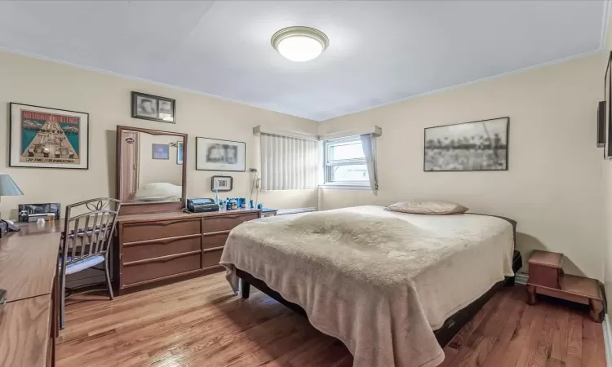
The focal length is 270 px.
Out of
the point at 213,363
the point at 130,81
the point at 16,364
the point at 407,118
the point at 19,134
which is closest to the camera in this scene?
the point at 16,364

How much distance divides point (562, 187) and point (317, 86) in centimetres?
277

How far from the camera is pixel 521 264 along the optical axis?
2.84 m

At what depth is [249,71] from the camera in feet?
9.36

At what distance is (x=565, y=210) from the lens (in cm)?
260

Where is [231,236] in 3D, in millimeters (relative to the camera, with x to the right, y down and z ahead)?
(-676, 477, 2420)

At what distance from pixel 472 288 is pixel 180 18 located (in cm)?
270

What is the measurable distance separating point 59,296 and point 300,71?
9.23 ft

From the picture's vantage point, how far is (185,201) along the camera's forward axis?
3.39 meters

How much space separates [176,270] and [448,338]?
2.63m

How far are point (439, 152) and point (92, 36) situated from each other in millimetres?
3769

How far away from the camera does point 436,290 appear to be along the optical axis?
1382mm

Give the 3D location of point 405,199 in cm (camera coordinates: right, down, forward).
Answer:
(142, 23, 383)

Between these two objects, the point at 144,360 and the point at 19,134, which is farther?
the point at 19,134

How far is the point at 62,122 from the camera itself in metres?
2.64

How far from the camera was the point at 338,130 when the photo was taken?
15.6ft

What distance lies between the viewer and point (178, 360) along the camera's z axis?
1.66 meters

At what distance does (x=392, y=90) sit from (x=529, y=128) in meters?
1.53

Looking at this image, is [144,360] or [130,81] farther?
[130,81]

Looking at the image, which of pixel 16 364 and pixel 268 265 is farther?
pixel 268 265

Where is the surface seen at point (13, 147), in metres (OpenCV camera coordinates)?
(-2.65, -0.33, 2.42)

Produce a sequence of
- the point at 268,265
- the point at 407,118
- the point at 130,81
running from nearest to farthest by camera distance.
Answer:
the point at 268,265 → the point at 130,81 → the point at 407,118

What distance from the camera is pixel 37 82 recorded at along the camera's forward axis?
8.29ft
